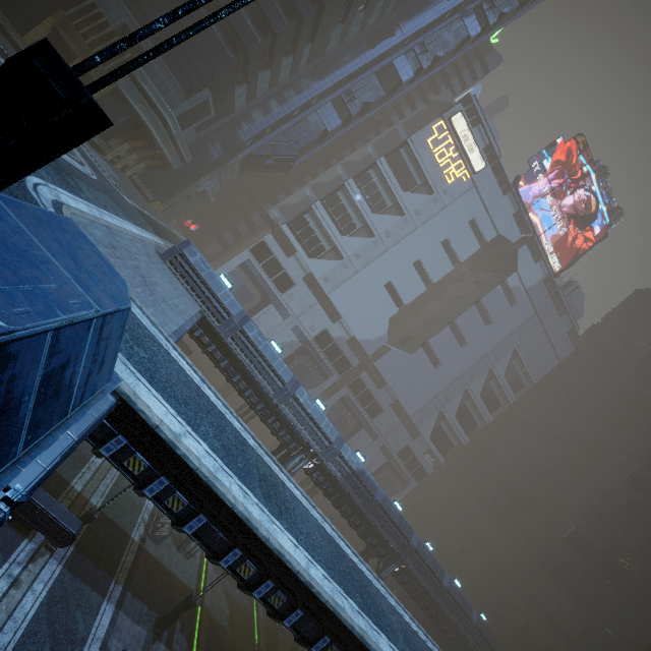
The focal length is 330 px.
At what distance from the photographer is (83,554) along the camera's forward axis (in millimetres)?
17156

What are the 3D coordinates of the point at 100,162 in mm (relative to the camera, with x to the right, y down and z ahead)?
(-16331, -11834, 23594)

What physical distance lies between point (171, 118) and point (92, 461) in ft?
85.1

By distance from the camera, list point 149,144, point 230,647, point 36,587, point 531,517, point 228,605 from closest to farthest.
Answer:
point 36,587, point 230,647, point 228,605, point 149,144, point 531,517

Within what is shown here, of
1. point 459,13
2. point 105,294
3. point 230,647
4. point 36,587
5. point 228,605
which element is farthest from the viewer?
point 459,13

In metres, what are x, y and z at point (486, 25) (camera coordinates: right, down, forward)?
(22.20, -41.24, 44.81)

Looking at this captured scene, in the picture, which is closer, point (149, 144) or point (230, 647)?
point (230, 647)

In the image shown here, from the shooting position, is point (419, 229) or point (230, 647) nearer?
point (230, 647)

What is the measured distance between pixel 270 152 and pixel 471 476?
63856 millimetres

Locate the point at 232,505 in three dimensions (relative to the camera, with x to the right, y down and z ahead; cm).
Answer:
(-208, 401, 727)

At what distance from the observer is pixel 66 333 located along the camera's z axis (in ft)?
7.57

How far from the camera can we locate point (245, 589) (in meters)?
8.56

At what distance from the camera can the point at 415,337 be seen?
192 feet

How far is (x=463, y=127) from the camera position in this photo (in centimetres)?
5034

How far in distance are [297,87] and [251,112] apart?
6.06 metres

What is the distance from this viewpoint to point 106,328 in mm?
3051

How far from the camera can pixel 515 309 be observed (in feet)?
191

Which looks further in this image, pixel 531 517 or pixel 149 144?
pixel 531 517

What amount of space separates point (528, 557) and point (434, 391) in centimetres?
2616

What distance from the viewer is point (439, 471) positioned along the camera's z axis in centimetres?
6706

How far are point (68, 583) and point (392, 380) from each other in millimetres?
45154

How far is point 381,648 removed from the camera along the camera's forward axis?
9.50m

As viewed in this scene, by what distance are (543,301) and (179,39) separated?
69.8 meters
